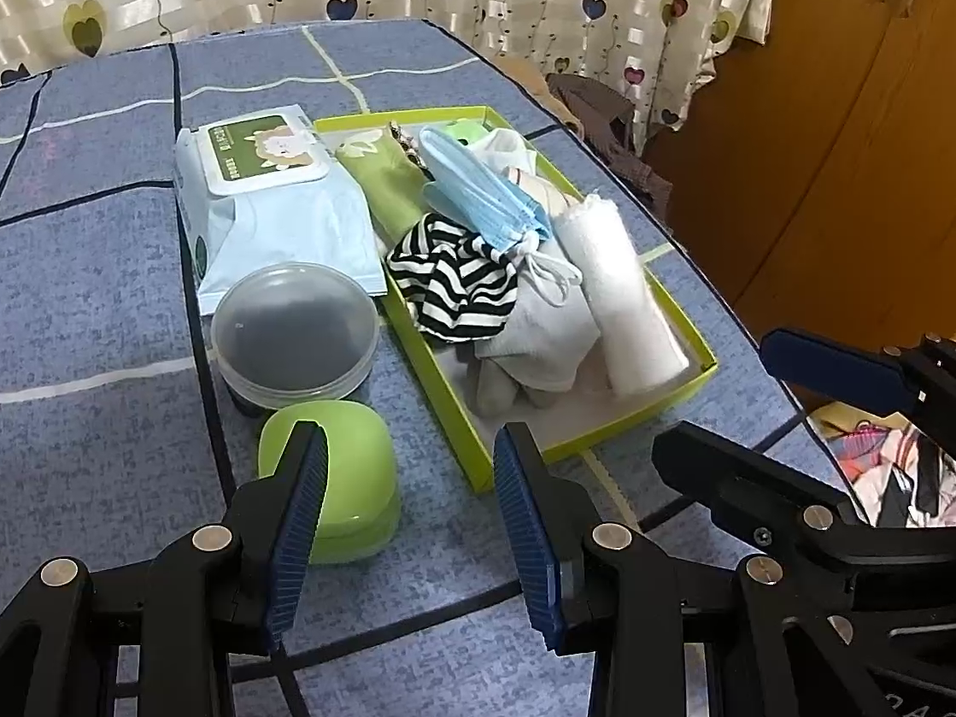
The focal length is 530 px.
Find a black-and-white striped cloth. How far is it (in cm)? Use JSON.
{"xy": [459, 287], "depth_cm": 24.2}
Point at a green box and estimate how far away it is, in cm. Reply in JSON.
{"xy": [459, 422], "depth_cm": 22.7}
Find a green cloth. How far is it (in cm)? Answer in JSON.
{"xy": [392, 183], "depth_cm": 33.0}
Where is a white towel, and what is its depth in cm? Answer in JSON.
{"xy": [644, 352], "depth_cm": 24.3}
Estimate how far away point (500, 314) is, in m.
0.229
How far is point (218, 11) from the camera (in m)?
0.589
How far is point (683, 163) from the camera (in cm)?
101.4
